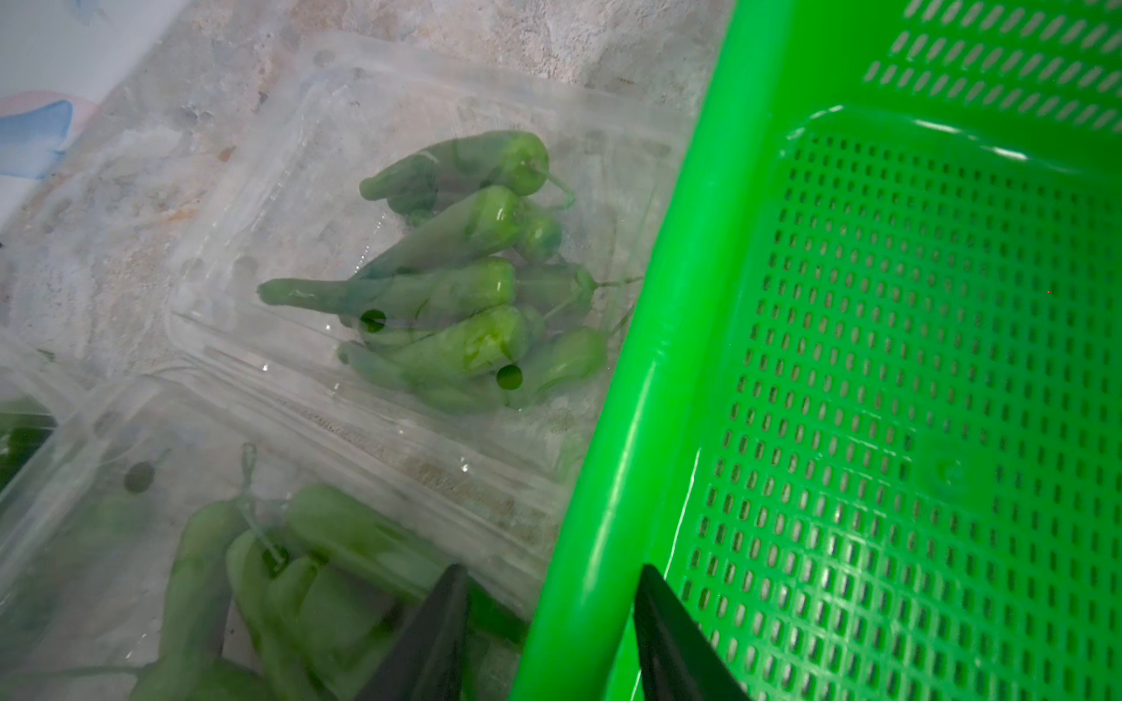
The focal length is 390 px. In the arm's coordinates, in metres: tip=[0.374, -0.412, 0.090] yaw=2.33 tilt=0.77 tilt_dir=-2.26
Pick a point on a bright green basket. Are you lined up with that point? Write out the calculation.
Bright green basket: pixel (612, 485)
Going straight down, the gripper lands at: (552, 579)
Error right in the image ≈ 0.015 m
Error up in the image ≈ 0.020 m
Image right, in the arm's axes = (cos(yaw), sin(yaw)) = (cos(2.33), sin(2.33)) = (-0.688, 0.725)
Image up, in the arm's axes = (-sin(yaw), cos(yaw)) = (-0.725, -0.688)
Move = error right * image right + error up * image up = 0.015 * (-0.688, 0.725) + 0.020 * (-0.725, -0.688) = (-0.025, -0.003) m
Target = tip + move = (0.374, -0.412) + (-0.025, -0.003) = (0.349, -0.415) m
Distance to move = sqrt((-0.025)^2 + (-0.003)^2) = 0.025 m
Lined up (within 0.02 m)? 0.025 >= 0.02, so no
